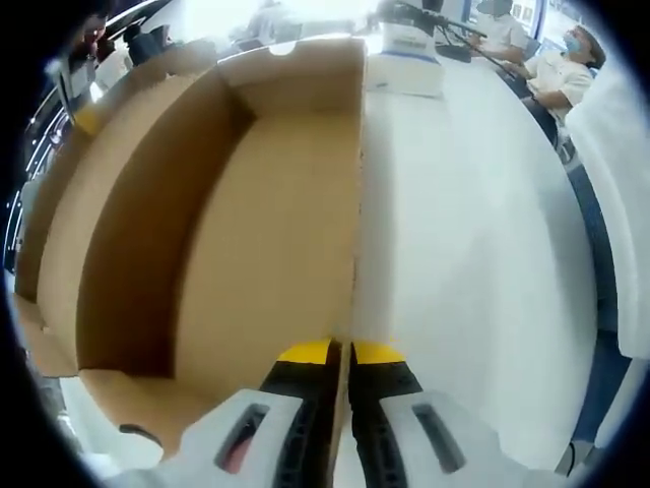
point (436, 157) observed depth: 0.18 m
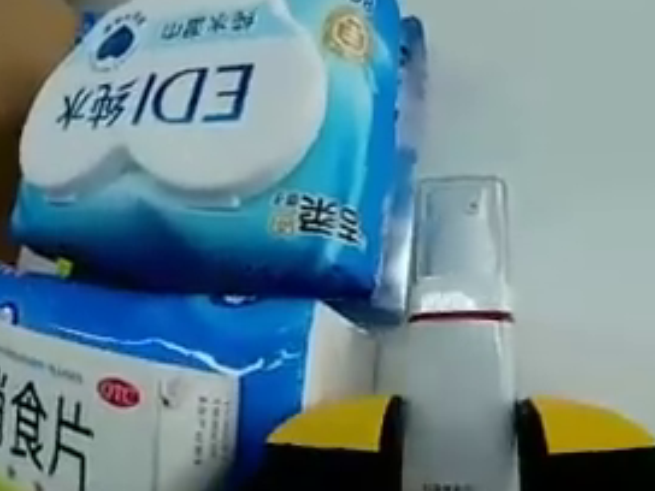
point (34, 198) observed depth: 0.15 m
